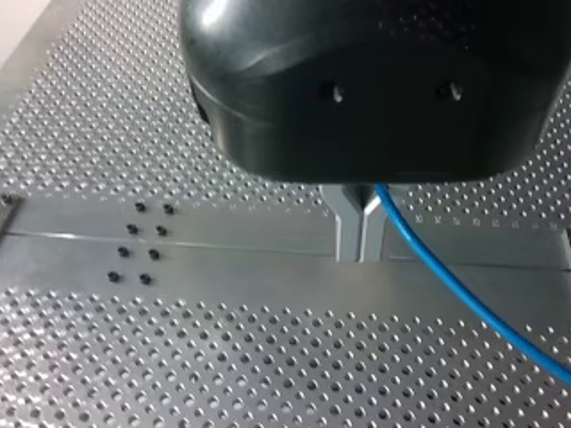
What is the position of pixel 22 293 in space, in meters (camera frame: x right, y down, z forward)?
(-0.245, 0.074, 0.520)

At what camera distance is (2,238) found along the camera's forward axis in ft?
1.85

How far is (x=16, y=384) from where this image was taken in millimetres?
462

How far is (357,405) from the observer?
438mm

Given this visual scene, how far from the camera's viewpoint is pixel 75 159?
638mm

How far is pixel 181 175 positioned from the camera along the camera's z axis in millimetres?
618

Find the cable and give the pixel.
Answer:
[502,327]

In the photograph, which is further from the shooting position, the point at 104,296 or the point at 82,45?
the point at 82,45

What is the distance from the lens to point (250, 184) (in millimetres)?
606

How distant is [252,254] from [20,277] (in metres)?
0.22

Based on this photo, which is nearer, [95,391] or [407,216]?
[95,391]

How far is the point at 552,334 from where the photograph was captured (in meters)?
0.47

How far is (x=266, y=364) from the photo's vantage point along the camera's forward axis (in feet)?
1.54

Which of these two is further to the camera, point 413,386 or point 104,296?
point 104,296

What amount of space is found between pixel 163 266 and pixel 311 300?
14.9 centimetres

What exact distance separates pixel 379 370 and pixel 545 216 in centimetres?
25.7

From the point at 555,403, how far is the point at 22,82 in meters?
0.72

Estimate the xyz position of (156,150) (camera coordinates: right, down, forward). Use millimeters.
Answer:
(-150, -74, 646)
